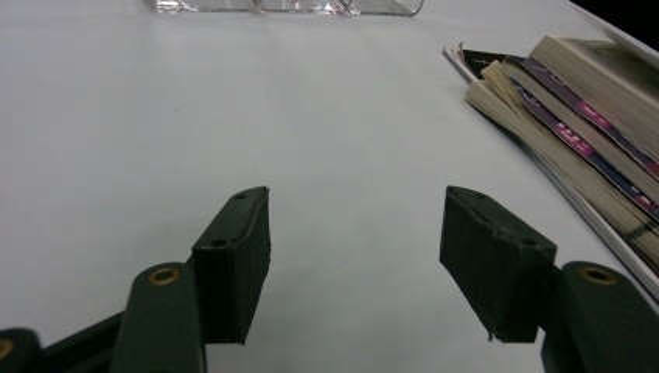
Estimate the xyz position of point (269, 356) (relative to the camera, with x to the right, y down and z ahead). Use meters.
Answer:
(-0.019, 0.055, 0.109)

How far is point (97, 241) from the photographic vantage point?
121 millimetres

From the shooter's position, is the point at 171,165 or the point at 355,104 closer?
the point at 171,165

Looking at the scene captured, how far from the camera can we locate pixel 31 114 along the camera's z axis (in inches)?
5.96

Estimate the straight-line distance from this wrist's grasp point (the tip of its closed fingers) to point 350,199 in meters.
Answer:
0.047

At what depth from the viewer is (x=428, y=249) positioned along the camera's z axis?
151mm

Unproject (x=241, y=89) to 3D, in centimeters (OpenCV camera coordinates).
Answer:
(-5.1, -5.7, 19.7)

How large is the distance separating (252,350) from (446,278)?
8.4 centimetres

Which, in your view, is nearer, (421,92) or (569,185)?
(569,185)

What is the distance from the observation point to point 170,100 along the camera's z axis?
0.583 ft

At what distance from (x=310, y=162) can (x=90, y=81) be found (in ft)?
0.400

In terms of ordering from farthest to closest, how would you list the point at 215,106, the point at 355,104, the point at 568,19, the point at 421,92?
1. the point at 568,19
2. the point at 421,92
3. the point at 355,104
4. the point at 215,106

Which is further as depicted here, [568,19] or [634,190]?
[568,19]

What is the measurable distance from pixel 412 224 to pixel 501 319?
88mm

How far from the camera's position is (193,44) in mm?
217

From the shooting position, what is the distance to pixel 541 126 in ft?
0.677

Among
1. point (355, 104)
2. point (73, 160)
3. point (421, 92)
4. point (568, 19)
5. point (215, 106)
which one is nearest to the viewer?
point (73, 160)

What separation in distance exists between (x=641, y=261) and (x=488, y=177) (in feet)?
0.258

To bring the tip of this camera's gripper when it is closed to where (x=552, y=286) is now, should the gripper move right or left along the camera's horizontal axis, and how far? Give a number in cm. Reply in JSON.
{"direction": "right", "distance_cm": 3.6}

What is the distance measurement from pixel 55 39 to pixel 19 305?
0.522 ft

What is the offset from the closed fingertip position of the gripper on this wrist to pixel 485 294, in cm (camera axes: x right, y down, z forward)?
(2.7, 1.7, -3.6)

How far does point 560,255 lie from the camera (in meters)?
0.166

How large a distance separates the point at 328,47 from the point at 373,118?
8.4cm

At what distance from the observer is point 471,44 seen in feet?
1.053

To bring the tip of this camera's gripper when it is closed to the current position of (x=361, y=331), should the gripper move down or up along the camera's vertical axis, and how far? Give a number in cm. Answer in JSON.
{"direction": "down", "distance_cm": 4.5}

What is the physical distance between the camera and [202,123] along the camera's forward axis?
0.172 meters

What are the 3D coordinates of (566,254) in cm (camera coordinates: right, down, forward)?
(11.9, 3.4, 16.7)
